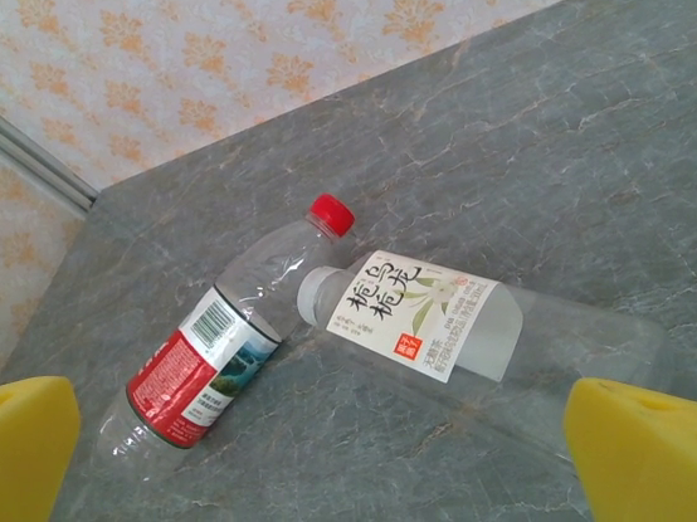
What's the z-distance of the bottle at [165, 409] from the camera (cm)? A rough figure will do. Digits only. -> 31
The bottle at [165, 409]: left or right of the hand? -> left
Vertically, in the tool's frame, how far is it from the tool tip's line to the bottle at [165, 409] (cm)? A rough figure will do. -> down 17
